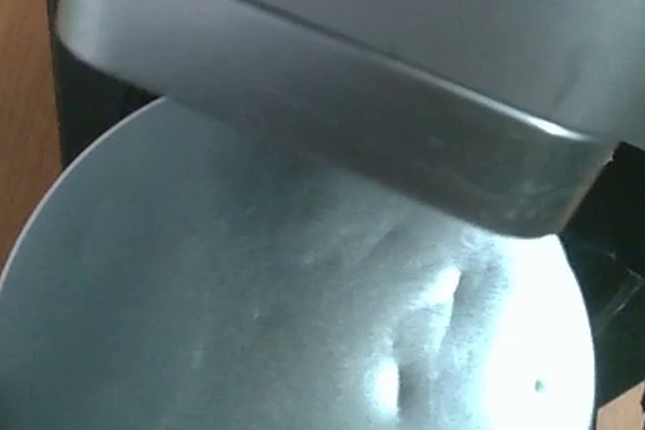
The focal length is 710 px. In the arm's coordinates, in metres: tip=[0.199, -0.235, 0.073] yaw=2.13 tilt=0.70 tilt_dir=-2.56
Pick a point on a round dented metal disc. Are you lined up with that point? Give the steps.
Round dented metal disc: pixel (267, 372)
Spot straight below the gripper: (319, 406)
Offset right in the image ≈ -0.006 m
Offset up in the image ≈ 0.005 m
Image right, in the arm's axes = (cos(yaw), sin(yaw)) = (cos(2.13), sin(2.13)) = (-0.531, 0.848)
Image up, in the arm's axes = (-sin(yaw), cos(yaw)) = (-0.848, -0.531)
Move = offset right * image right + offset up * image up = -0.006 * (-0.531, 0.848) + 0.005 * (-0.848, -0.531) = (-0.001, -0.008) m
Goal = tip + move = (0.199, -0.235) + (-0.001, -0.008) = (0.198, -0.243) m
Distance to move = sqrt((-0.001)^2 + (-0.008)^2) = 0.008 m
Lined up (within 0.02 m)? 0.008 < 0.02, so yes
